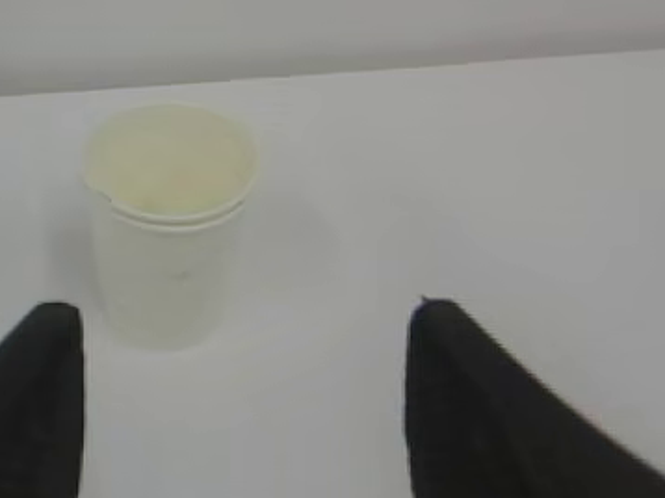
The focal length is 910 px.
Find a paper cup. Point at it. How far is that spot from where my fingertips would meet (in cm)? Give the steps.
Where the fingertips would meet: at (247, 370), depth ≈ 12.0 cm
Paper cup: at (169, 168), depth ≈ 39.4 cm
Forward = object depth - fingertip depth = 39.4 - 12.0 = 27.4 cm
Right of the fingertips ≈ -2.8 cm
Down from the fingertips ≈ -1.5 cm
Straight-line distance = √(forward² + right² + down²) = √(27.4² + (-2.8)² + (-1.5)²) = 27.6 cm
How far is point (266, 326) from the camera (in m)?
0.407
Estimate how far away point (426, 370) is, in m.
0.108
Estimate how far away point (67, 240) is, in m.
0.441
